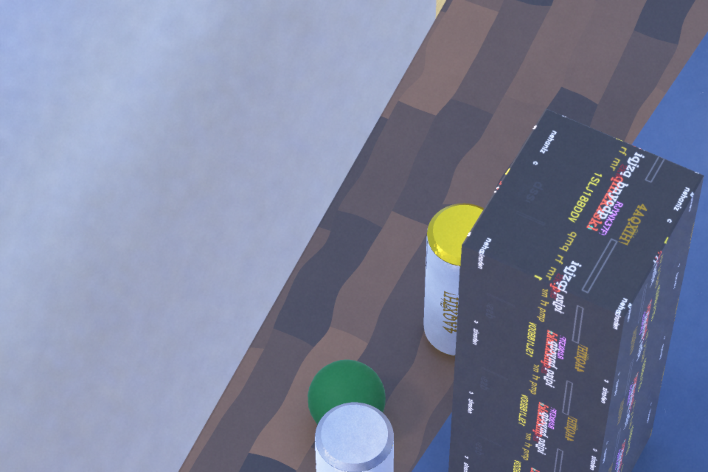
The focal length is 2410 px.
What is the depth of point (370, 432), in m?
1.619
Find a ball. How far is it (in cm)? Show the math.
Position in the image: (344, 387)
Endpoints: (308, 396), (381, 382)
Size in pixels = sqrt((381 - 308)**2 + (396 - 382)**2) = 74 px
Real size ~ 5.4 cm
Depth = focal length * real size / size in pixels = 2410 * 5.4 / 74 = 175.9 cm
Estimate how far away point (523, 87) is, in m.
1.943
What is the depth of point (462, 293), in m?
0.911
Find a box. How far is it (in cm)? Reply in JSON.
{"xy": [569, 304], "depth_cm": 87.9}
